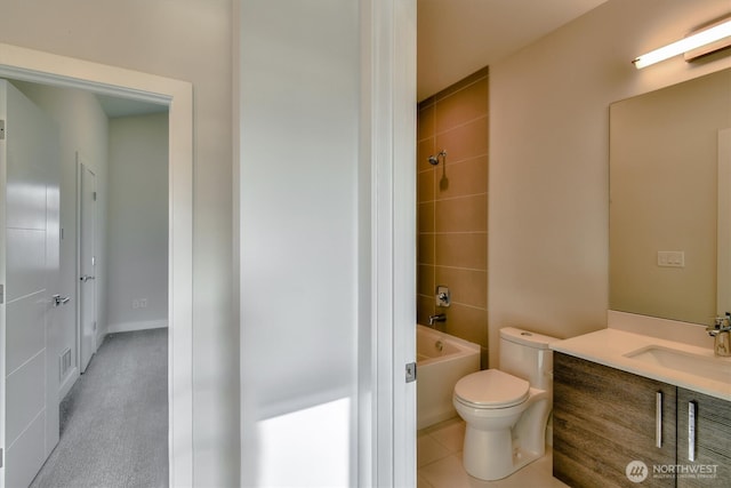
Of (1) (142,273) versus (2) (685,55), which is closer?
(2) (685,55)

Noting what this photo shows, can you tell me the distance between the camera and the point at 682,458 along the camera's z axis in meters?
1.23

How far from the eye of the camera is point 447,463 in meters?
1.92

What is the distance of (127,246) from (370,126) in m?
4.99

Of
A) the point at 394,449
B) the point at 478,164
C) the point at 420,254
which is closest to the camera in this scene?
the point at 394,449

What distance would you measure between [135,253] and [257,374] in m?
4.74

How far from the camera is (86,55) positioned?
4.15 feet

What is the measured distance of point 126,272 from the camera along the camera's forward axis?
4562 millimetres

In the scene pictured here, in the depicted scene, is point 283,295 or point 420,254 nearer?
point 283,295

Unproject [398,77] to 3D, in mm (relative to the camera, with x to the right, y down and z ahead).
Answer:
(100, -511, 979)

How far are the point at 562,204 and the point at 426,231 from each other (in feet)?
4.17

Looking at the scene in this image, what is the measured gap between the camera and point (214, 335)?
57.4 inches

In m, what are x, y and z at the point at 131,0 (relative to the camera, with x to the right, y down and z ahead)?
(-0.96, -1.00, 1.32)

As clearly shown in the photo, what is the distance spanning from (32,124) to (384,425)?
2408mm

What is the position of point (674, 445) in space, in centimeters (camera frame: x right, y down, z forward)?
(121, 79, 125)

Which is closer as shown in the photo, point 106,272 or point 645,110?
point 645,110

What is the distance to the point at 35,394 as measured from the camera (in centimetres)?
176

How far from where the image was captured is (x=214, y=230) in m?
1.48

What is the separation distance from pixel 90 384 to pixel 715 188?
15.1ft

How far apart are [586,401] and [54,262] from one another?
319 cm

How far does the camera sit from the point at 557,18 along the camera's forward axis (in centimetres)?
194

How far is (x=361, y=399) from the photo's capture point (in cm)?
102

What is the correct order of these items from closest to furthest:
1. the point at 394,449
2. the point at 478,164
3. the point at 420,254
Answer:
1. the point at 394,449
2. the point at 478,164
3. the point at 420,254
